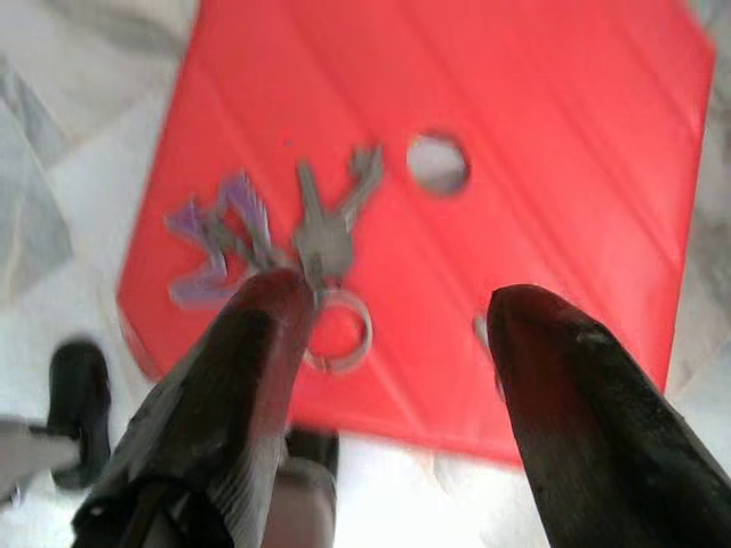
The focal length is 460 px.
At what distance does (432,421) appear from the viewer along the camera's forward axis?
20.2 centimetres

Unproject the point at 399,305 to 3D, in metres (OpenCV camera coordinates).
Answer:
(0.017, 0.017, 0.203)

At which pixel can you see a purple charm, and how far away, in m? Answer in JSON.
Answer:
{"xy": [218, 244], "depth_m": 0.195}

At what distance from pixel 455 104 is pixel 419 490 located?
549mm

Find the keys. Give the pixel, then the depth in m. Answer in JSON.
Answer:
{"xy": [326, 234], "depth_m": 0.197}

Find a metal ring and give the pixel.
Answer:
[339, 331]

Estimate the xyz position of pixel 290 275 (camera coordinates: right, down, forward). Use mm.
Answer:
(-15, 2, 98)

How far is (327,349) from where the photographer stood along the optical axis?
199mm

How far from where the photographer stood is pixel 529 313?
8.5cm

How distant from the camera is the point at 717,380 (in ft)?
2.200

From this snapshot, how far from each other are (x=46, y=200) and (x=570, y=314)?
27.89 inches

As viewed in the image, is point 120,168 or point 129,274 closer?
point 129,274

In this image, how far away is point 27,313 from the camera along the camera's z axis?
598 mm

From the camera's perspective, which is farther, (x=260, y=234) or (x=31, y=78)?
(x=31, y=78)

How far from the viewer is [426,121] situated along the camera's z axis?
209mm

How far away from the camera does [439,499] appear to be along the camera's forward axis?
61.3 cm

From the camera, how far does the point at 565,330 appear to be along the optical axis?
0.241 ft

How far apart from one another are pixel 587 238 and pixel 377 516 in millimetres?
527

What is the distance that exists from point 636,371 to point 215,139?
186mm

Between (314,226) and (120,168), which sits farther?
(120,168)
